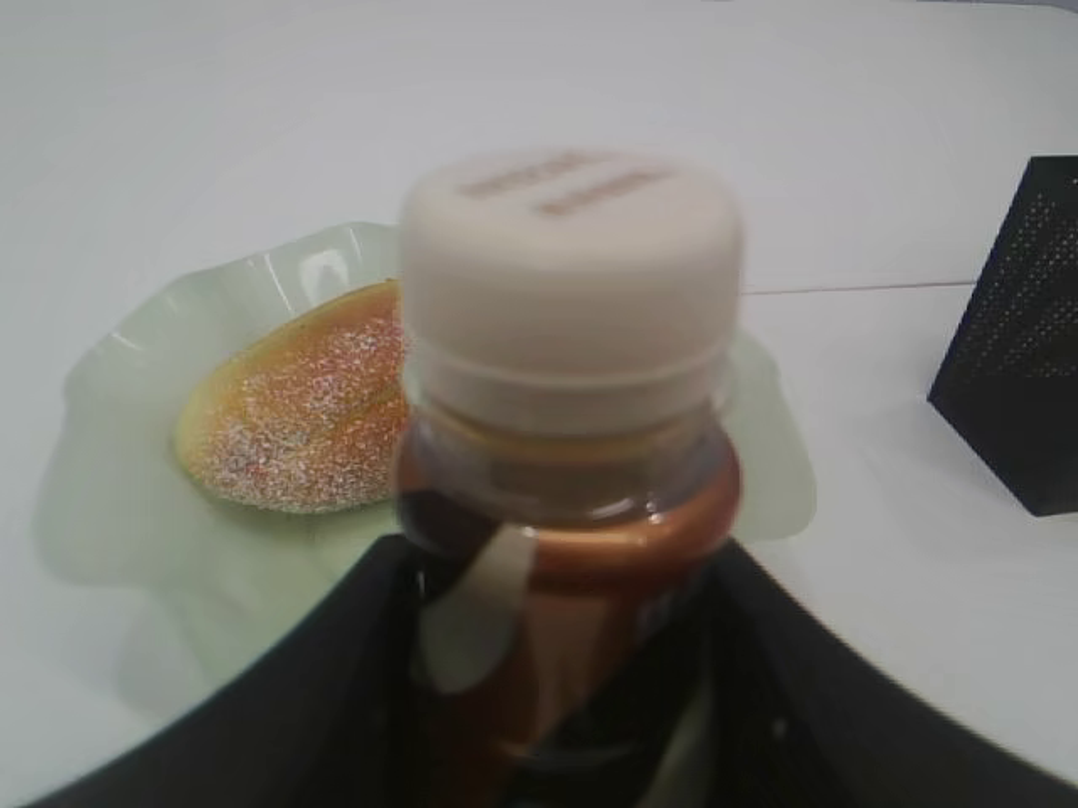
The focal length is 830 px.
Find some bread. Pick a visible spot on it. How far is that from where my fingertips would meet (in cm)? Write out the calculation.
Where the fingertips would meet: pixel (555, 595), depth ≈ 12.0 cm
Bread: pixel (293, 425), depth ≈ 24.5 cm
Forward = object depth − fingertip depth = 24.5 − 12.0 = 12.5 cm
Right of the fingertips ≈ -7.5 cm
Down from the fingertips ≈ -1.8 cm
Distance = √(forward² + right² + down²) = √(12.5² + (-7.5)² + (-1.8)²) = 14.7 cm
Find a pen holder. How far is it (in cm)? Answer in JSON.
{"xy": [1004, 388], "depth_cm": 31.5}
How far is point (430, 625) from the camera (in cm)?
11.0
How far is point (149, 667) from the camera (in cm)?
23.0
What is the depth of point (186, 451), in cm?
24.9
